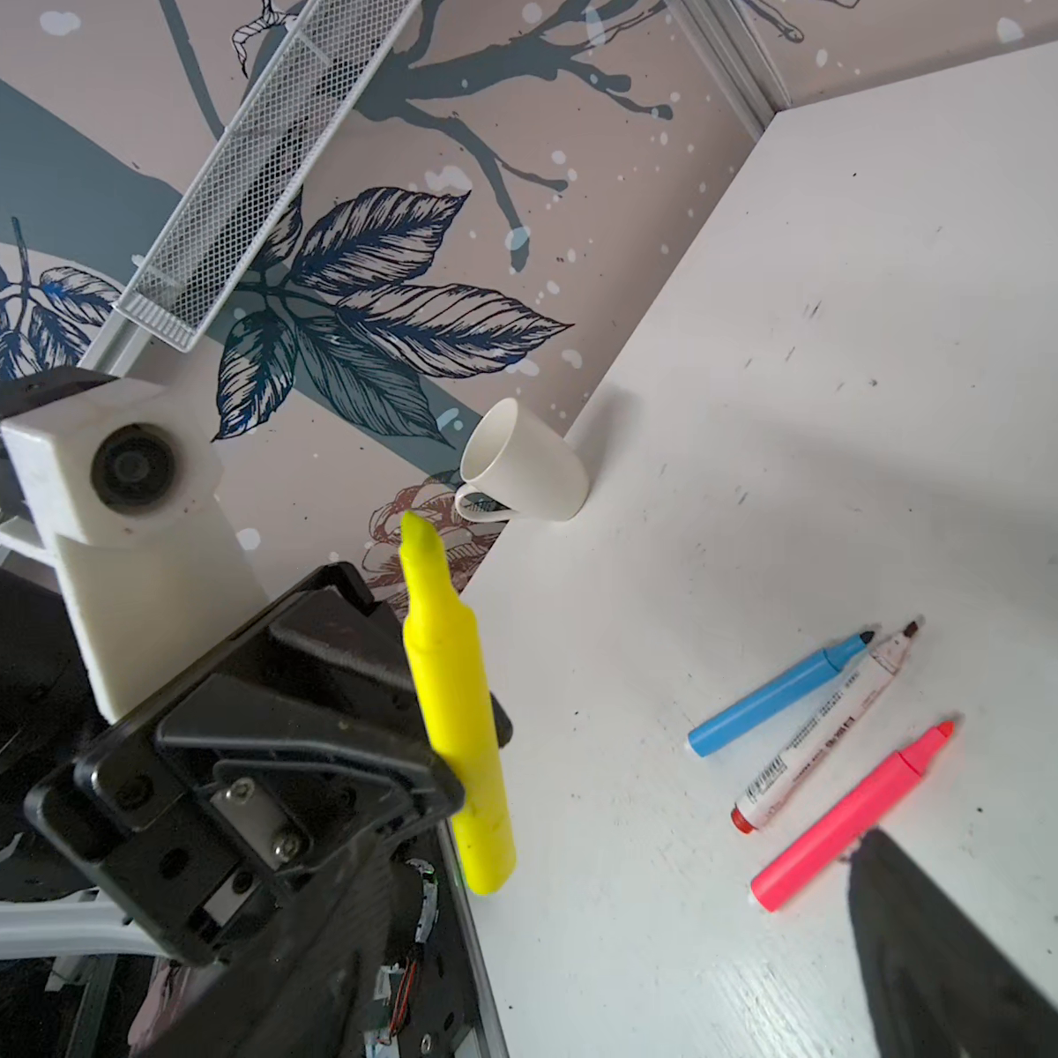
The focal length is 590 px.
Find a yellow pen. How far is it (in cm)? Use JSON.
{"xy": [442, 633], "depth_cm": 11.8}
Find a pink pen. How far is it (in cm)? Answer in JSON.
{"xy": [860, 809], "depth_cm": 27.0}
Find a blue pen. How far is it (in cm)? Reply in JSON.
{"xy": [824, 663], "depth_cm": 31.2}
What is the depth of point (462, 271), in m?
0.62
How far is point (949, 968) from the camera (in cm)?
6.8
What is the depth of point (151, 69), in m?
0.47
